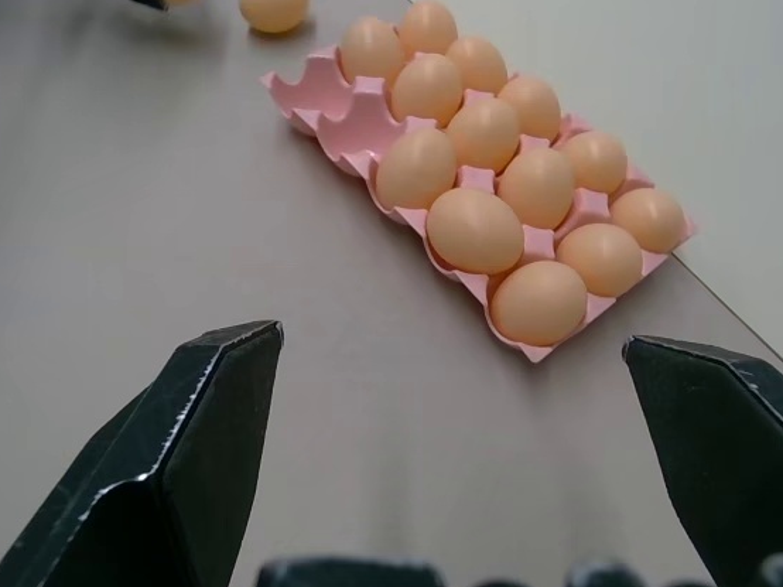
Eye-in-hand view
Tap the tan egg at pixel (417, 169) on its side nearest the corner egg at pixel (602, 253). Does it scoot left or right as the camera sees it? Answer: left
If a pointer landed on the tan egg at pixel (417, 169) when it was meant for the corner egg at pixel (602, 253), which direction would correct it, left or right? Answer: right
